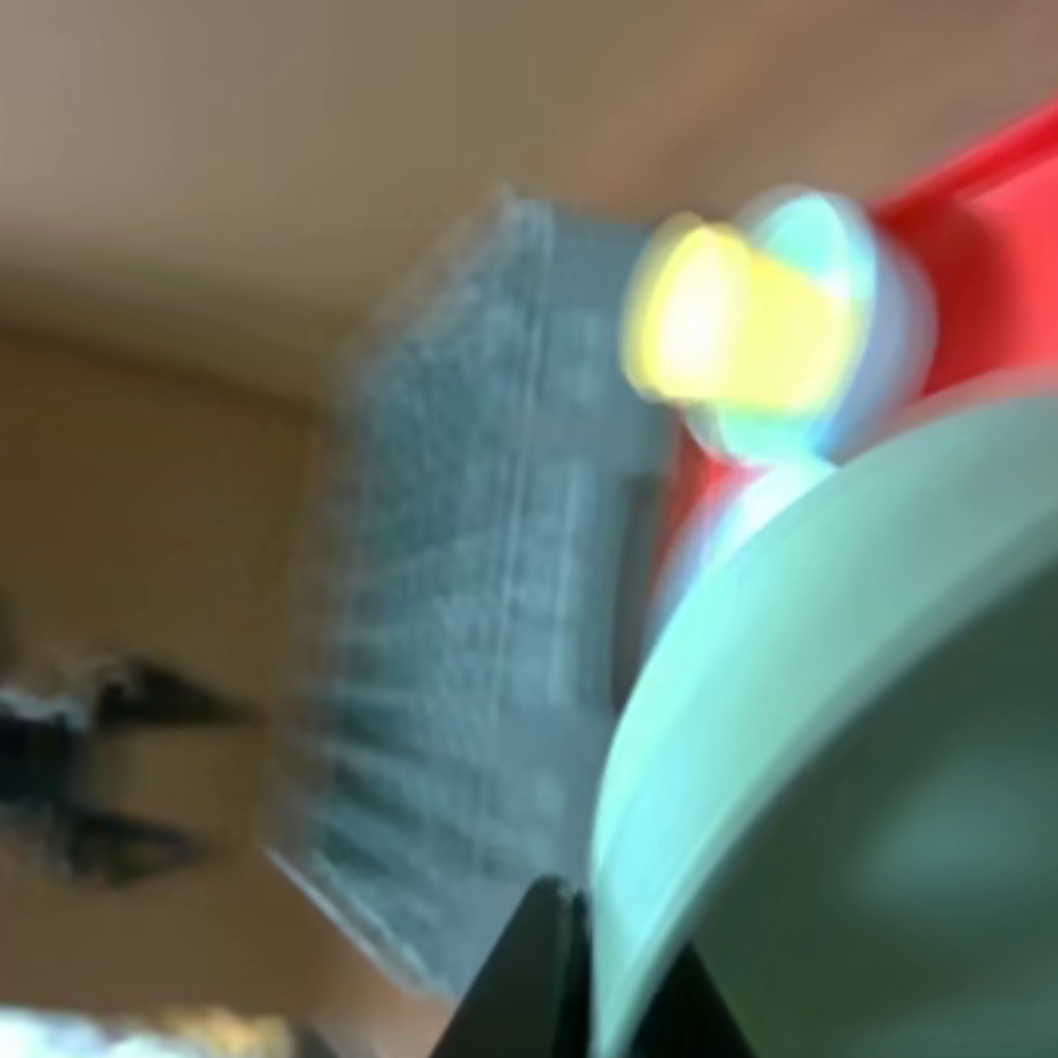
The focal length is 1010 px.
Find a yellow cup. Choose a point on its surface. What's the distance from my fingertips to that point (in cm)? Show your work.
Where the fingertips would meet: pixel (591, 924), depth ≈ 9.5 cm
Yellow cup: pixel (736, 327), depth ≈ 37.6 cm
Ahead = object depth - fingertip depth = 37.6 - 9.5 = 28.1 cm
Right of the fingertips ≈ 5.4 cm
Down from the fingertips ≈ -12.0 cm
Straight-line distance = √(ahead² + right² + down²) = √(28.1² + 5.4² + (-12.0)²) = 31.0 cm
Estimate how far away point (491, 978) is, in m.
0.071
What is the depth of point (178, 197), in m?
0.640
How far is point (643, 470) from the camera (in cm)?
55.0
